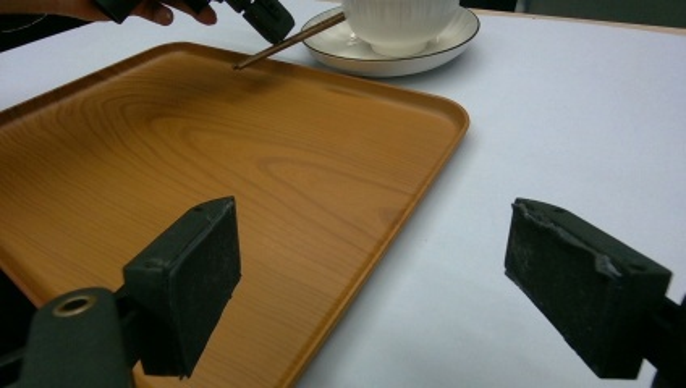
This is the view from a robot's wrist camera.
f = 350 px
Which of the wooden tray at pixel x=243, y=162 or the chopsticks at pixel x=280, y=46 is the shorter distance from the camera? The wooden tray is nearer the lens.
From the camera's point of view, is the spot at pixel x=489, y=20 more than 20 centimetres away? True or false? true
